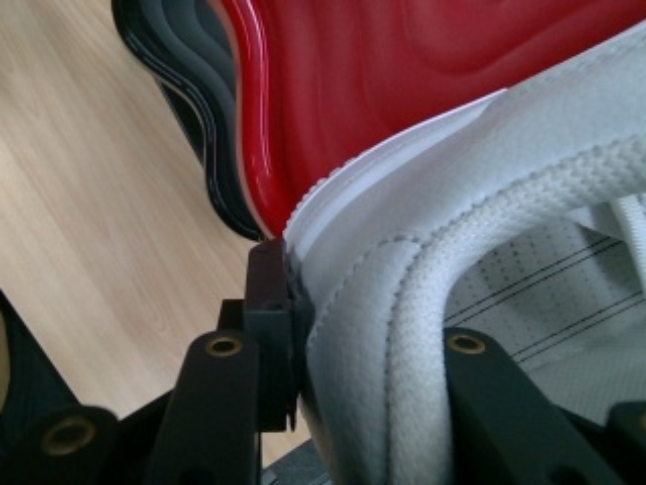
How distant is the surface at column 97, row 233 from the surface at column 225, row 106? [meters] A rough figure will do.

About 0.20 m apart.

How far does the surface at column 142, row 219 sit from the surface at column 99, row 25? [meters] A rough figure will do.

roughly 0.21 m

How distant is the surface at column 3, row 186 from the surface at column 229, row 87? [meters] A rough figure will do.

Roughly 0.26 m.

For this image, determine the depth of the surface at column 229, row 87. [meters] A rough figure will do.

Maybe 0.39 m.

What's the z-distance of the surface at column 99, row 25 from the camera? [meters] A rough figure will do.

Somewhere near 0.44 m.

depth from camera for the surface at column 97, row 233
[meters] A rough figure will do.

Roughly 0.45 m from the viewpoint.

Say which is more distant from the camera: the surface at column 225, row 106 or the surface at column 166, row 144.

It would be the surface at column 166, row 144.

